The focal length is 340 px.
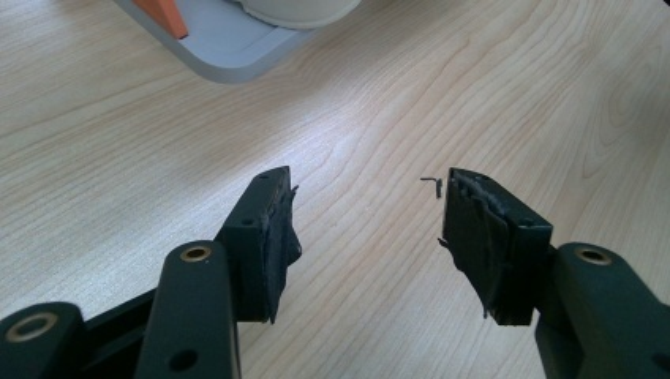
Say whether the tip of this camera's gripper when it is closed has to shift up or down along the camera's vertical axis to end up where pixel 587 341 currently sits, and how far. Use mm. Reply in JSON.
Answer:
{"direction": "down", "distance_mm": 17}

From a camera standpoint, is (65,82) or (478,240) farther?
(65,82)

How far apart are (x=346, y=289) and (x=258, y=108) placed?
0.101 metres

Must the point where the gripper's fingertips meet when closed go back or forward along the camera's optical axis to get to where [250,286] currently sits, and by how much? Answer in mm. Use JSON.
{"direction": "back", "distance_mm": 36}

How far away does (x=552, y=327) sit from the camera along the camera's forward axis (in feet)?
0.224

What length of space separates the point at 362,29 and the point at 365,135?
81 mm

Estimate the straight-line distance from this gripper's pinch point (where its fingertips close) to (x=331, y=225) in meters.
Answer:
0.056

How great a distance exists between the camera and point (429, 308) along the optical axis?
0.548ft

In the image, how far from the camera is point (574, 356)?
6.2cm

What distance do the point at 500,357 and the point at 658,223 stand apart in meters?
0.184

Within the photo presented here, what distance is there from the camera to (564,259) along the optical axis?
0.066m

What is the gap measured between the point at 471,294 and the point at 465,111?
0.119 meters

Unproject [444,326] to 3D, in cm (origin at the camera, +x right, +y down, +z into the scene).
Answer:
(5.3, 6.7, 16.7)

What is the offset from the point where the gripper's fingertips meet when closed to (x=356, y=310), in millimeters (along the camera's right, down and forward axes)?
(0, 47, 42)

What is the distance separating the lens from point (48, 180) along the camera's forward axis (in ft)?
0.444

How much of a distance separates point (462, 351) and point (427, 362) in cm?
2.0

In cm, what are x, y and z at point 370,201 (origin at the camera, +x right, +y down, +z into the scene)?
(1.8, 0.6, 17.9)

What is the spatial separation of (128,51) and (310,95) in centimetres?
9.2

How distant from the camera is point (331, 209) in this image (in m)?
0.170

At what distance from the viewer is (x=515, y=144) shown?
0.758 feet

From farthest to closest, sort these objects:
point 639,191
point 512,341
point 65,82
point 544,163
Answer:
1. point 639,191
2. point 544,163
3. point 512,341
4. point 65,82

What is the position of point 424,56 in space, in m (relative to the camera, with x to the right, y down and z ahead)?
(0.061, -0.092, 0.235)

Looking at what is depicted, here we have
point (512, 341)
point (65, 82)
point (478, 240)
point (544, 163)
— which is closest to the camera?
point (478, 240)

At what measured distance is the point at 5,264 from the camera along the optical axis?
0.399 ft

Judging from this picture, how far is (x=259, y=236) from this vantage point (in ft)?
0.245

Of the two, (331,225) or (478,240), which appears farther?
(331,225)

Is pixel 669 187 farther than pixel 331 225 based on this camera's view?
Yes
